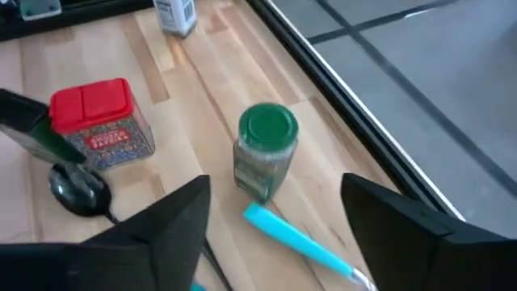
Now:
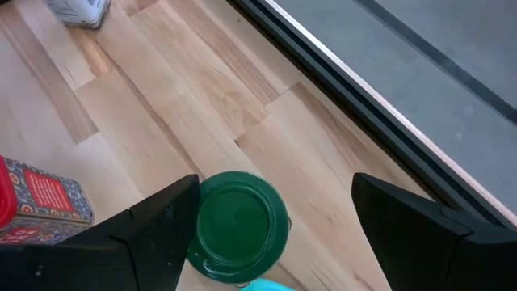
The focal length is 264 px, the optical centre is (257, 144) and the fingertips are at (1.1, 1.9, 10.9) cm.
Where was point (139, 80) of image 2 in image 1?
[204, 73]
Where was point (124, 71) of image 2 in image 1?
[196, 66]
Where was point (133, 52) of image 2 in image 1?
[204, 56]
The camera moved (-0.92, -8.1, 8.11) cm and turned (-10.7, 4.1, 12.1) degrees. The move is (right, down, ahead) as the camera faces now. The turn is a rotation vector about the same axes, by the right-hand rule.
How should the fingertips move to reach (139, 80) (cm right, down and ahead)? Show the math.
Match in image 1: (204, 73)
Lens distortion: small
Without the rotation = (204, 73) rotated by (10.7, -4.1, -12.1) degrees = (159, 31)
Shift in y = 31 − 80 = -49 px
Pixels from centre = 31 − 144 = -113 px
Depth = (focal length × move down − pixels from centre × move ahead) ÷ shift = (264 × (-8.1) − (-113) × 8.11) ÷ (-49) = (-2138.4 − (-916.43)) ÷ (-49) = -1221.97 ÷ (-49) = 24.9 cm
Right of the camera = (x − centre x) × depth ÷ focal length = (139 − 257) × 24.9 ÷ 264 = -11.1 cm
Down from the camera = (y − centre y) × depth ÷ focal length = (80 − 144) × 24.9 ÷ 264 = -6.0 cm
Offset = (right, down, depth) − fingertips = (-11.1, -6.0, 24.9) − (1.1, 1.9, 10.9) = (-12.2, -7.9, 14.0) cm
Between the fingers? no
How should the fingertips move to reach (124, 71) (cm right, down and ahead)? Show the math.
Match in image 1: (196, 66)
Lens distortion: small
Without the rotation = (196, 66) rotated by (10.7, -4.1, -12.1) degrees = (148, 25)
Shift in y = 25 − 71 = -46 px
Pixels from centre = 25 − 144 = -119 px
Depth = (focal length × move down − pixels from centre × move ahead) ÷ shift = (264 × (-8.1) − (-119) × 8.11) ÷ (-46) = (-2138.4 − (-965.09)) ÷ (-46) = -1173.31 ÷ (-46) = 25.5 cm
Right of the camera = (x − centre x) × depth ÷ focal length = (124 − 257) × 25.5 ÷ 264 = -12.8 cm
Down from the camera = (y − centre y) × depth ÷ focal length = (71 − 144) × 25.5 ÷ 264 = -7.1 cm
Offset = (right, down, depth) − fingertips = (-12.8, -7.1, 25.5) − (1.1, 1.9, 10.9) = (-13.9, -9.0, 14.6) cm
Between the fingers? no
